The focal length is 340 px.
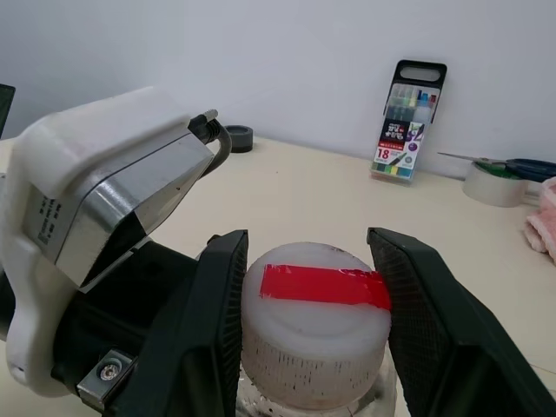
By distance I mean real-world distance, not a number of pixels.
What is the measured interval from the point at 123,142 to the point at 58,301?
59mm

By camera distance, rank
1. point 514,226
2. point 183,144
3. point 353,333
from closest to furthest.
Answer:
point 353,333
point 183,144
point 514,226

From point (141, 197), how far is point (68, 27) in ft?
3.33

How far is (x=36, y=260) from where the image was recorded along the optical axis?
0.300 feet

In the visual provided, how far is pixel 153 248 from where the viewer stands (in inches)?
5.34

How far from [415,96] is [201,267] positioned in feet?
1.92

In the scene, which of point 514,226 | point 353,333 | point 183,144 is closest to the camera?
point 353,333

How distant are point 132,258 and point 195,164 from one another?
0.05 meters

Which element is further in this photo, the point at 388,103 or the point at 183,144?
the point at 388,103

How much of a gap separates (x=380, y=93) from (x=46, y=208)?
2.059ft

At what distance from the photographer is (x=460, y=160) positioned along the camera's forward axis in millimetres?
596

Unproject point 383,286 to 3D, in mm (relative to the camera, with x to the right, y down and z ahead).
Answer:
(27, 19, 85)

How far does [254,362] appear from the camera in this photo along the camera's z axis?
81mm

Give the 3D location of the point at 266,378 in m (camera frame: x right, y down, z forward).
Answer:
(-0.002, 0.040, 0.080)

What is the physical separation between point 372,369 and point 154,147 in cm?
7.7

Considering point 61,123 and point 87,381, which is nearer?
point 61,123

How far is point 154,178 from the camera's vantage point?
0.280 ft

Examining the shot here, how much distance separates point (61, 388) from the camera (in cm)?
11.8

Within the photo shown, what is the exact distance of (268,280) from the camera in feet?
0.28

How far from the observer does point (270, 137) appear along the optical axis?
2.445 feet

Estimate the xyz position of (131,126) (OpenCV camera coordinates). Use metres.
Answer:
(-0.036, -0.021, 0.086)

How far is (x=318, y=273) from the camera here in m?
0.09

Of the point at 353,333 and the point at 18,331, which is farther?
the point at 18,331
